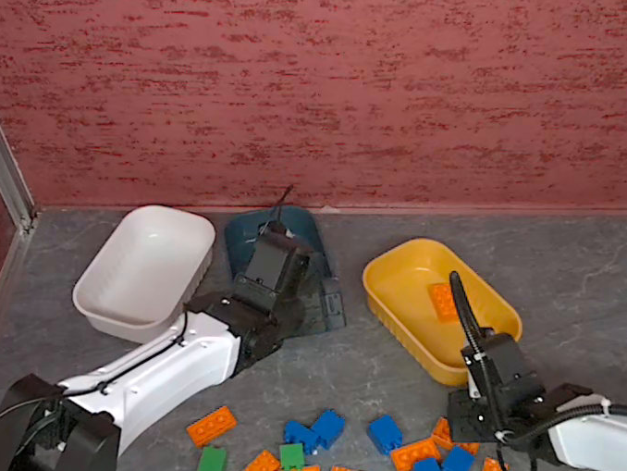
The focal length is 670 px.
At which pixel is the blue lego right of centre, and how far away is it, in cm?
(385, 430), 97.4 cm
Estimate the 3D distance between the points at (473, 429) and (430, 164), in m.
0.513
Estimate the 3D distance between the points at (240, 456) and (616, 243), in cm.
75.8
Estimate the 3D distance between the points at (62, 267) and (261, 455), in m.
0.507
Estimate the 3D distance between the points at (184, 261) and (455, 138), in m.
0.507
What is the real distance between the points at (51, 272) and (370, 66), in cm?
64.8
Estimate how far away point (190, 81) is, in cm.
105.6
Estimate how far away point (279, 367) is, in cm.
103.2
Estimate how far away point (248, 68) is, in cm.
103.6
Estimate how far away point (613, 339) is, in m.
1.067
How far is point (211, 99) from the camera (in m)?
1.082
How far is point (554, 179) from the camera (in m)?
1.202
